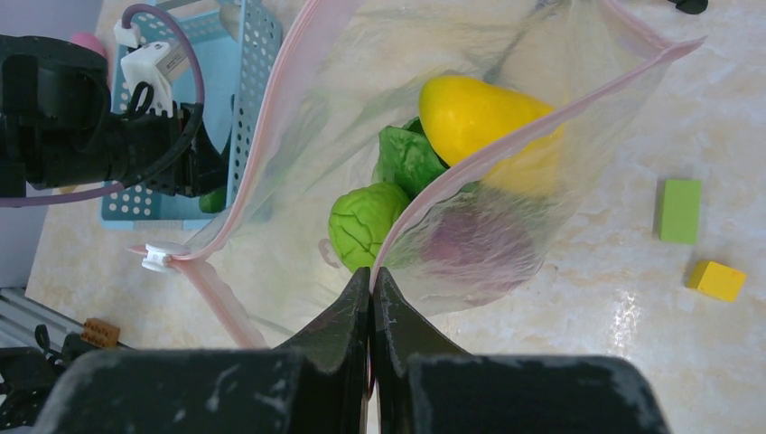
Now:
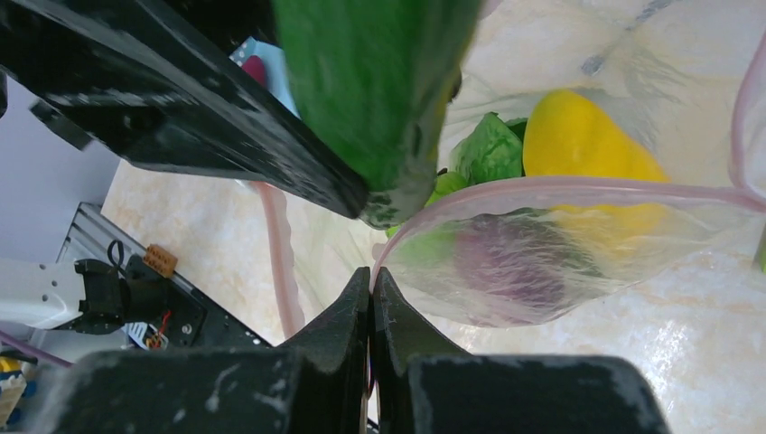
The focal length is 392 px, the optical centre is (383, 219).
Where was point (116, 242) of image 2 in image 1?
[43, 323]
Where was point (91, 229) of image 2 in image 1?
[16, 314]
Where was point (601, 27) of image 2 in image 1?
[490, 43]
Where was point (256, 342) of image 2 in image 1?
hidden
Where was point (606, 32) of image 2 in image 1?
[495, 46]
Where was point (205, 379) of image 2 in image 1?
on the gripper
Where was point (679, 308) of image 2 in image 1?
[602, 285]
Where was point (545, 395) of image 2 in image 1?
on the gripper
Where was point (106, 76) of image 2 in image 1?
moved
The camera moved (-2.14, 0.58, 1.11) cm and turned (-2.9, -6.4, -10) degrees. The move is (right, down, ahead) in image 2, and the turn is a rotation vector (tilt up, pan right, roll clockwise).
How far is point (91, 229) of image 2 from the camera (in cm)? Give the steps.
Match in image 1: (16, 314)
Lens distortion: small
With the camera's turn undone = (16, 314) rotated by (2.9, 6.4, 10) degrees = (85, 231)
Shift in x = 85 - 91 = -6 px, too small to triangulate
Depth by eye ≈ 70.8 cm
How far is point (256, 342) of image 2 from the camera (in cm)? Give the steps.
Match in image 1: hidden, so can't triangulate
Depth by eye ≈ 50.8 cm
